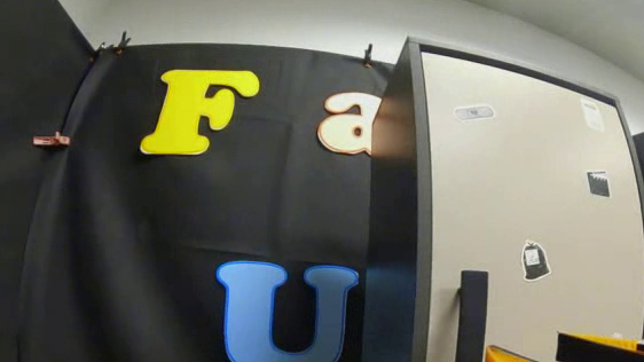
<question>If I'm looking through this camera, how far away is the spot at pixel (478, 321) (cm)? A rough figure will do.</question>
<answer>32</answer>
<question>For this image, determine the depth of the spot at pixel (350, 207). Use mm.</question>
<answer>903</answer>
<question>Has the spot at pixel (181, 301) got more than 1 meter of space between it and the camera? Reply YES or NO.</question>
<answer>NO</answer>
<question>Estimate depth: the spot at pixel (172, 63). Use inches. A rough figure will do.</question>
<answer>39</answer>
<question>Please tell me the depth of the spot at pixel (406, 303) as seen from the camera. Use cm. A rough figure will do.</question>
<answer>39</answer>
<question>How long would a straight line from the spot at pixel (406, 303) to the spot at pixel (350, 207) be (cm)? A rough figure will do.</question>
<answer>52</answer>
